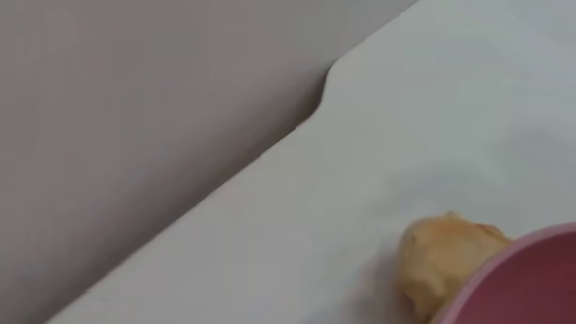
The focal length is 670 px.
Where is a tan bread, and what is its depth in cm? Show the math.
Pixel: (446, 247)
Edge pixels: (401, 291), (471, 222)
Size in the image = √((471 − 401)² + (291 − 222)²) = 98 px
Physical size ≈ 4.8 cm
Distance from the camera = focal length × physical size ÷ size in the image = 670 × 4.8 ÷ 98 = 32.8 cm
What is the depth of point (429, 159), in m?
0.397
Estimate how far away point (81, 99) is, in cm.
31.1
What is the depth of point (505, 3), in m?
0.491
